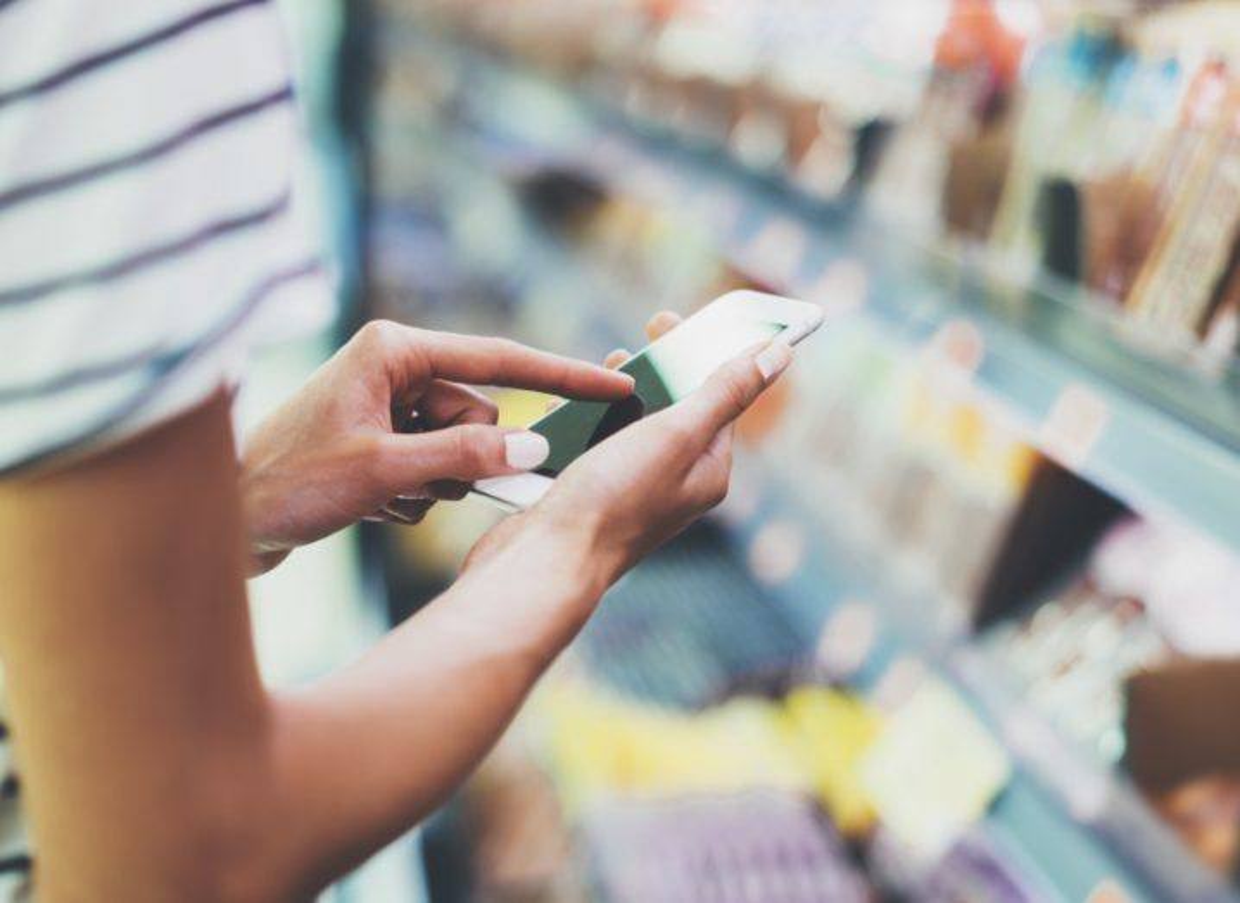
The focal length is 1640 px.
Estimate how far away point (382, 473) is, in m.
0.539
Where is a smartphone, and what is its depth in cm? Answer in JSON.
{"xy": [657, 382], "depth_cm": 56.5}
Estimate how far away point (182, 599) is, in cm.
38.0
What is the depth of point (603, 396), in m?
0.554
